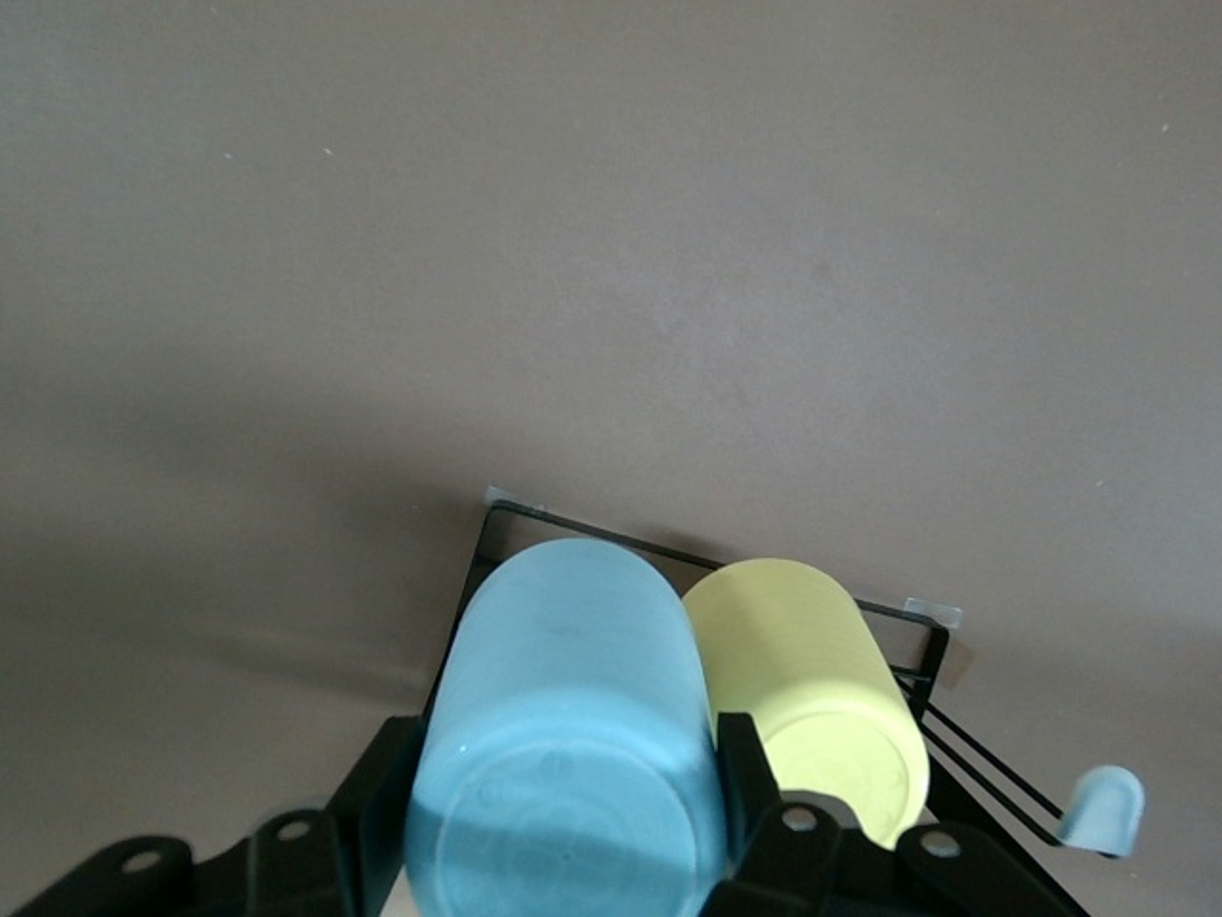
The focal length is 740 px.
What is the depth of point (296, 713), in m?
0.338
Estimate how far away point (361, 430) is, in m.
0.324
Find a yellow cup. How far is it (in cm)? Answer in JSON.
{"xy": [791, 658], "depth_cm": 20.4}
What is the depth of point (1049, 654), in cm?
37.5
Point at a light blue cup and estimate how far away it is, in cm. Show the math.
Location: (566, 793)
Edges: (430, 727), (707, 727)
Span in pixels = 707 - 430 = 277 px
True span ≈ 5.0 cm
Depth = focal length * true span / span in pixels = 740 * 5.0 / 277 = 13.4 cm
